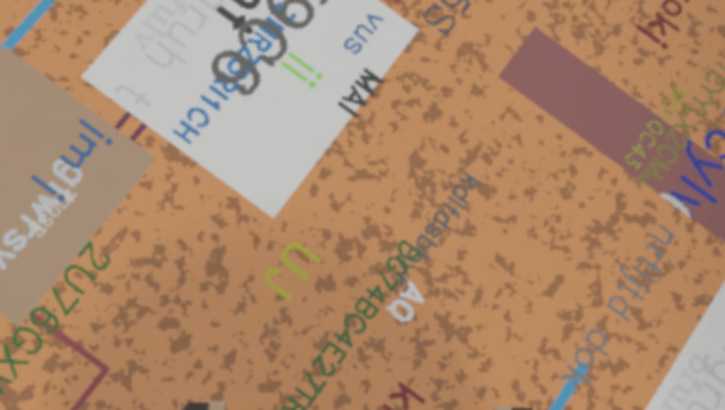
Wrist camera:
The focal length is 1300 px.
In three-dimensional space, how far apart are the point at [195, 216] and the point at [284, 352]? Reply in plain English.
Roughly 38mm.
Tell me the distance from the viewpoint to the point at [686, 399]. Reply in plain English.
The depth is 307mm.
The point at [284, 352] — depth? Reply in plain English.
I'd say 293mm.
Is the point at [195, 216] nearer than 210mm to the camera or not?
no
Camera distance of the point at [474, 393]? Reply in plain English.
Its depth is about 298mm.
